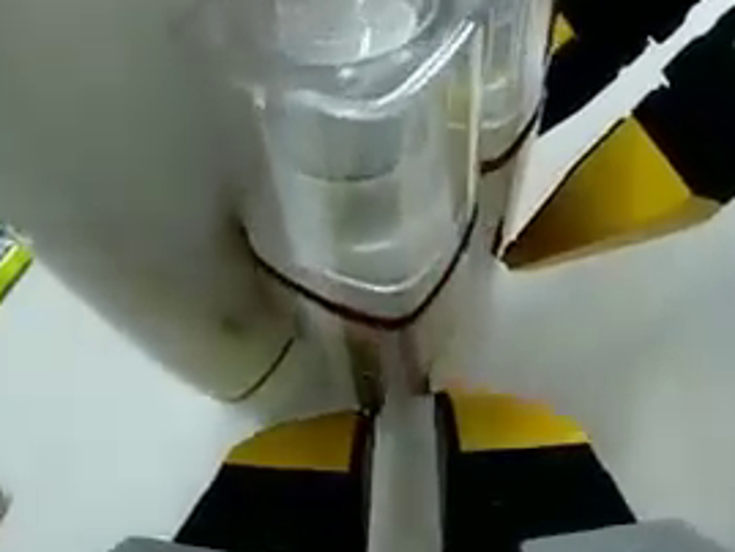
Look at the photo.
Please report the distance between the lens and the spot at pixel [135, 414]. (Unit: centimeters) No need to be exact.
The spot at pixel [135, 414] sits about 16 centimeters away.
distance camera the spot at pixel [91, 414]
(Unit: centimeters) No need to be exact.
That's 16 centimeters.
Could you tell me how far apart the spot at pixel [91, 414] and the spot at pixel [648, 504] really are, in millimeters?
Roughly 156 millimeters.
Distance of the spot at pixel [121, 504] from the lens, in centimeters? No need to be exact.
Approximately 14 centimeters.
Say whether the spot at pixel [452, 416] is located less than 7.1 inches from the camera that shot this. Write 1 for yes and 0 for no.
1
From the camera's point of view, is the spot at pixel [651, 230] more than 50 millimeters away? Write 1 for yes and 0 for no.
1
